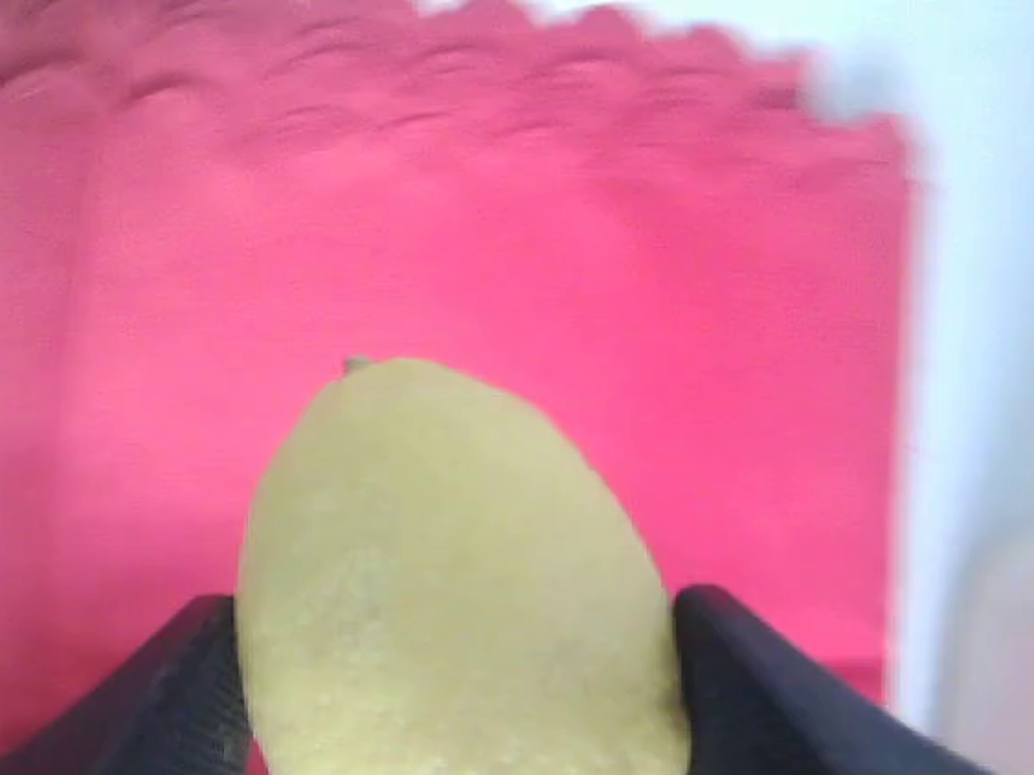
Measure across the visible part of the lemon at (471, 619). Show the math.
Actual span: about 5.4 cm
Endpoints: (237, 619), (669, 619)
Span in the image = 669 - 237 = 432 px
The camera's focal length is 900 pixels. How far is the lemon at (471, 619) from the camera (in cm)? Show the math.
Distance from the camera = focal length * actual span / span in the image = 900 * 5.4 / 432 = 11.2 cm
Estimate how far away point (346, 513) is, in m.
0.11
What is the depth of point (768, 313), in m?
0.31
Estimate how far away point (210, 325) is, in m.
0.26
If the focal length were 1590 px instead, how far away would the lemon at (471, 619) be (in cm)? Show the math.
Distance from the camera = focal length * actual span / span in the image = 1590 * 5.4 / 432 = 19.9 cm
